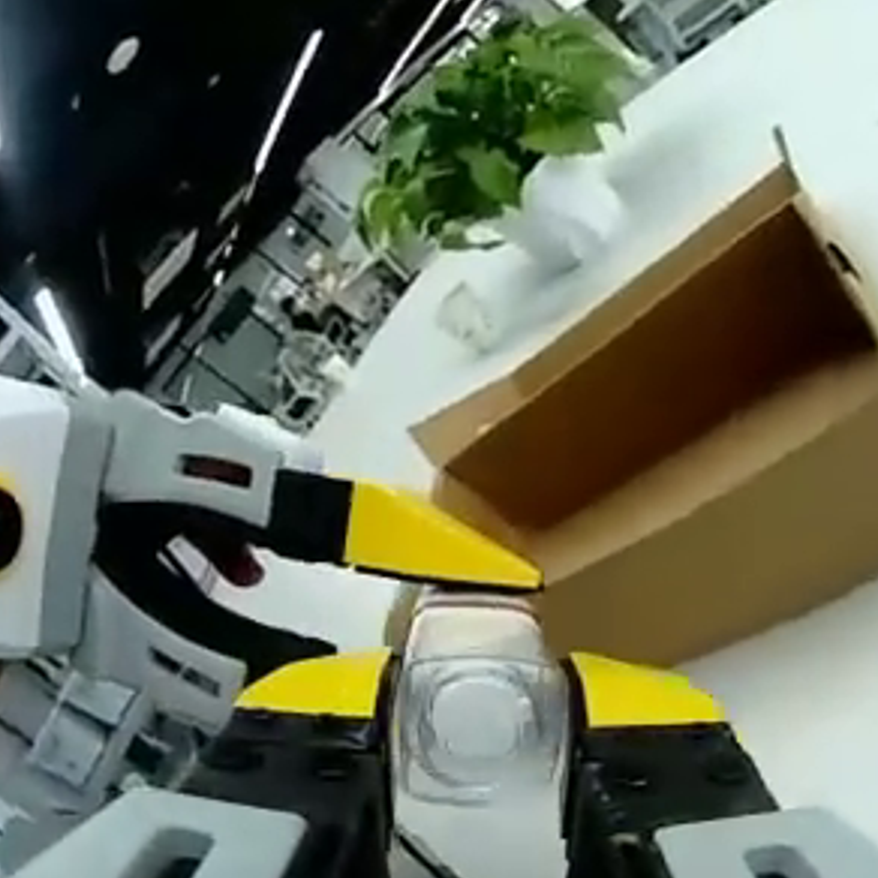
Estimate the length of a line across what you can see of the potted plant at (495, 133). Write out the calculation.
Physical size ~ 23.0 cm
Opposite edges: (392, 120), (598, 147)
Apparent size = sqrt((598 - 392)**2 + (147 - 120)**2) = 208 px
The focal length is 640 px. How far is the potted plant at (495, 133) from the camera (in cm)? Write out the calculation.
Distance from the camera = focal length * physical size / apparent size = 640 * 23.0 / 208 = 70.8 cm
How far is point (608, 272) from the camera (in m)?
0.680
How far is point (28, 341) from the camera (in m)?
1.809
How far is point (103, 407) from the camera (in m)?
0.163
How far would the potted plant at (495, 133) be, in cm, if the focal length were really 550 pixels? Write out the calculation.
Distance from the camera = focal length * physical size / apparent size = 550 * 23.0 / 208 = 60.8 cm
